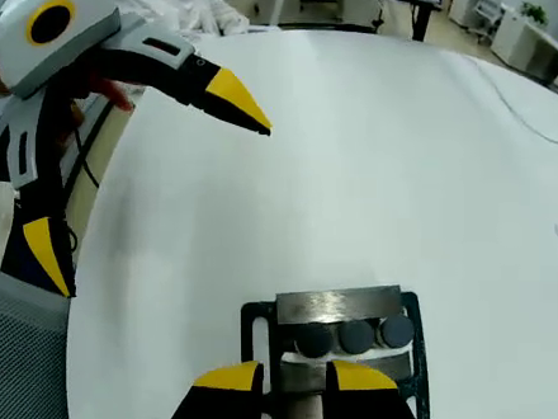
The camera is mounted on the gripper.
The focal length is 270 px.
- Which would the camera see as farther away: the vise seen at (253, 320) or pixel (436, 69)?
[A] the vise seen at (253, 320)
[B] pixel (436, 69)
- B
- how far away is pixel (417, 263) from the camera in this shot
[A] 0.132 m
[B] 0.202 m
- B
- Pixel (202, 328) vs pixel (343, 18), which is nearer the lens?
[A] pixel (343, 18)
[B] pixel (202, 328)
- B
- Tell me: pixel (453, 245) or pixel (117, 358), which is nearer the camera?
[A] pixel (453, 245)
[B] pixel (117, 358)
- B
